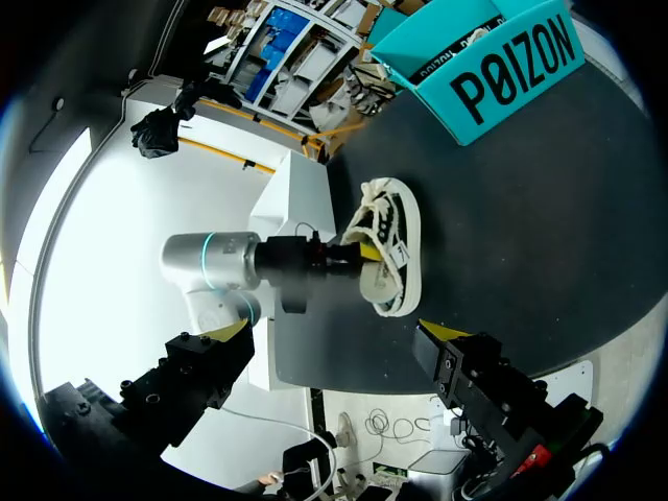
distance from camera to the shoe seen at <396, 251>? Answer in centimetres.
32.7 centimetres
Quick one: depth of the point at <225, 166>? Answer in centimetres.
188.9 centimetres
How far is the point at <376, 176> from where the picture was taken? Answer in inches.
19.7 inches
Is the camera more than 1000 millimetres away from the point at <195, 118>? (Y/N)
Y
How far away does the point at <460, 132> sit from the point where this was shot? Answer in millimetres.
286 millimetres
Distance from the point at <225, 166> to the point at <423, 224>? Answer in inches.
82.9 inches
